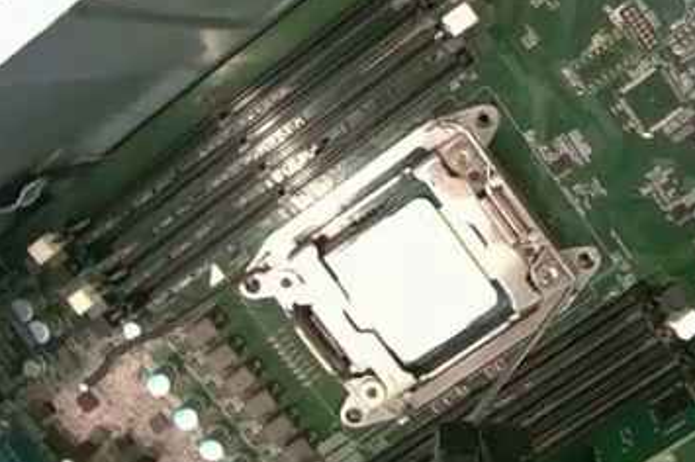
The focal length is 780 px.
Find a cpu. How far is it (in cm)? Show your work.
Location: (406, 282)
Endpoints: (372, 227), (450, 342)
Apparent span = sqrt((450 - 372)^2 + (342 - 227)^2) = 139 px
Actual span: about 4.5 cm
Depth = focal length * actual span / apparent span = 780 * 4.5 / 139 = 25.3 cm
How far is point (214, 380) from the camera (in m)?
0.267
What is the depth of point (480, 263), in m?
0.248
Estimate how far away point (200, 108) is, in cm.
25.2
